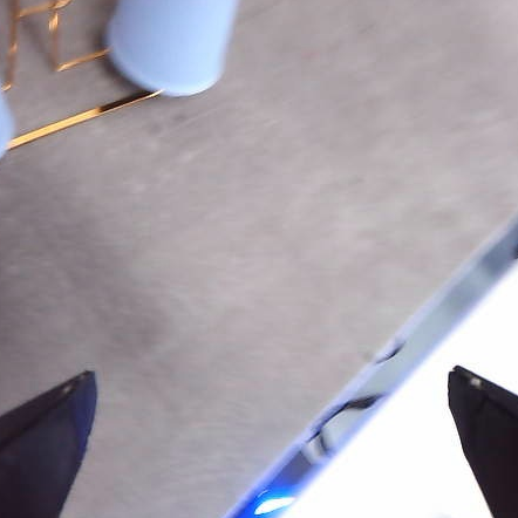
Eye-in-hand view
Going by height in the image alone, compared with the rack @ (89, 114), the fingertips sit lower.
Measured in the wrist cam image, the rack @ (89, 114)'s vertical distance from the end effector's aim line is 47 mm up.
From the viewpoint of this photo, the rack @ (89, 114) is 398 mm away.
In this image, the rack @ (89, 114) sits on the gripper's left.
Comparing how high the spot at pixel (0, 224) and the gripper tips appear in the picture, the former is higher.
